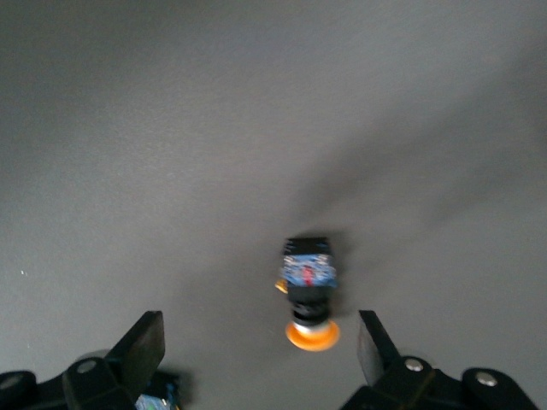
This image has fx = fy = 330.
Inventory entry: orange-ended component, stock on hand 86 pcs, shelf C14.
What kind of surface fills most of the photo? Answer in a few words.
A plain grey surface

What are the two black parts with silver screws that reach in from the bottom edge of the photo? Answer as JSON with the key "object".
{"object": "gripper fingers"}

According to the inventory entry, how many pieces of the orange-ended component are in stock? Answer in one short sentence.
There are 86 pieces in stock.

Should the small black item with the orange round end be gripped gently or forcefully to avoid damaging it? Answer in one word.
Gently

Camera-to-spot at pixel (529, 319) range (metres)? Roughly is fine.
0.25 metres

